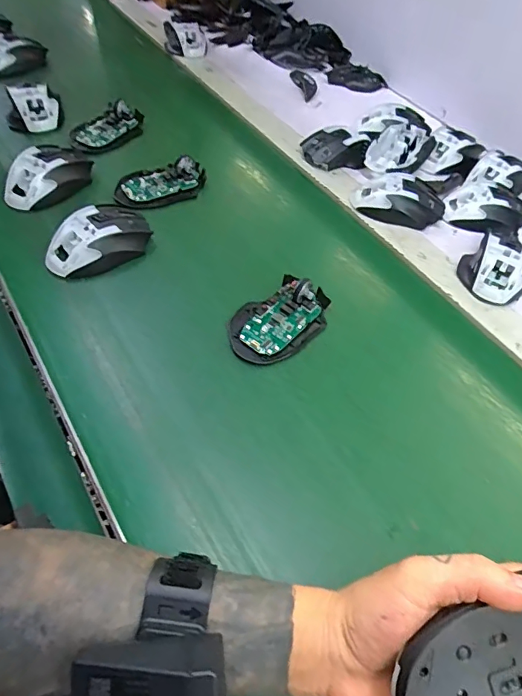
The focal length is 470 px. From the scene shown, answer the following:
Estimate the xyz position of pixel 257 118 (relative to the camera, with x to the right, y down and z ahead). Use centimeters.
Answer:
(-0.5, -35.4, 72.9)

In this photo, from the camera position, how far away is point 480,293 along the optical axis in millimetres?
521

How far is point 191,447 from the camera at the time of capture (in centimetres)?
39.3

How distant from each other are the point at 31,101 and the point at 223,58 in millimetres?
372

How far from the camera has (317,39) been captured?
2.917ft

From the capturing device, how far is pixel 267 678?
250 millimetres

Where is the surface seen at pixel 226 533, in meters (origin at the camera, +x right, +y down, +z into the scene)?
(-0.026, 0.140, 0.356)

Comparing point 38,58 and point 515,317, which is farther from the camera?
point 38,58

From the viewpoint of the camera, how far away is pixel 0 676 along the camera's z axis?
9.48 inches

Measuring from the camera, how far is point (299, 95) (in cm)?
78.6

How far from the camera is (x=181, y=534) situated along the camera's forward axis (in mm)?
348

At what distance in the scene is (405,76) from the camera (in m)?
0.813

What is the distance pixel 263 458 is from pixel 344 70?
0.749 meters

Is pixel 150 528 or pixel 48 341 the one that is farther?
pixel 48 341

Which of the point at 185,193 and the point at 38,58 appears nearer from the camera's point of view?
the point at 185,193

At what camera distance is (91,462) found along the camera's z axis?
1.246 ft

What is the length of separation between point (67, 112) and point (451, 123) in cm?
60.9

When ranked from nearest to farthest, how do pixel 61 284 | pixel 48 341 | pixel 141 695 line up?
1. pixel 141 695
2. pixel 48 341
3. pixel 61 284

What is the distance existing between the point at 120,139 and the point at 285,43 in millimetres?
430

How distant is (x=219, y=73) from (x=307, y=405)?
0.672 m

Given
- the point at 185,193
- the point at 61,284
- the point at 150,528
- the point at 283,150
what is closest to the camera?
the point at 150,528

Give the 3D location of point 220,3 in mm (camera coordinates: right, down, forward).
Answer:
(-81, -697, 955)

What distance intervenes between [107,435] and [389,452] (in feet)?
0.799
